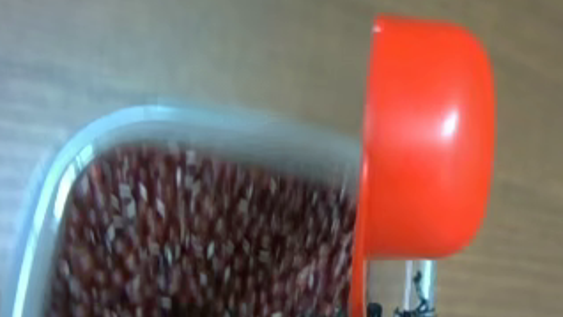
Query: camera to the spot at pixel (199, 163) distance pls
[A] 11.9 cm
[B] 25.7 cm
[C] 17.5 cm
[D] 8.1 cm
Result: B
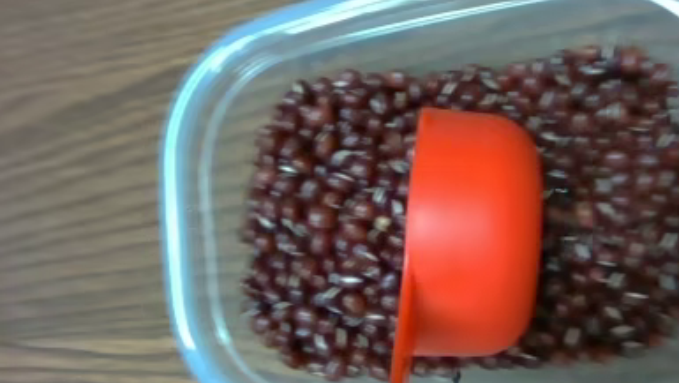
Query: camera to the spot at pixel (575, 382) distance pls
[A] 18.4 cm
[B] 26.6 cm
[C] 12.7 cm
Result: A
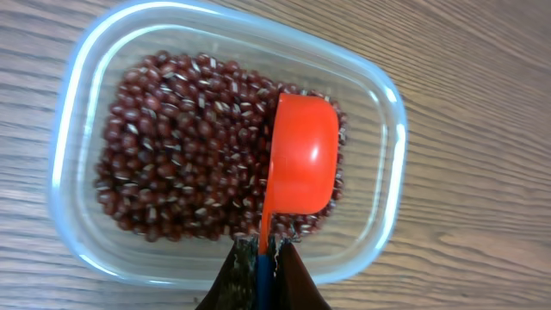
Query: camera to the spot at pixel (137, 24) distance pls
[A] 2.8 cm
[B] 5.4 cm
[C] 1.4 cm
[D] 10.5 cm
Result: D
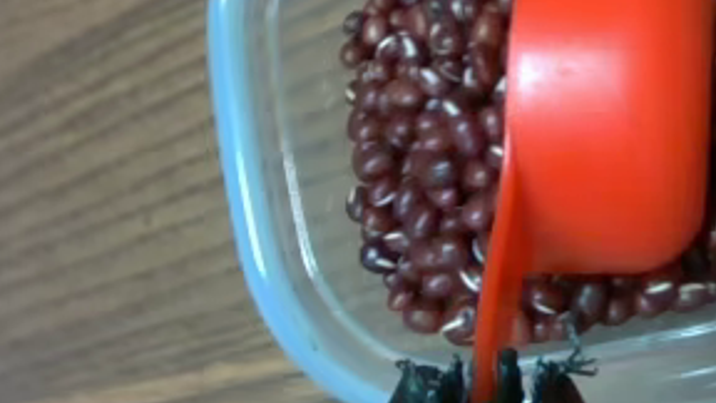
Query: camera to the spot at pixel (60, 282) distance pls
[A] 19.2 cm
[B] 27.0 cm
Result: B
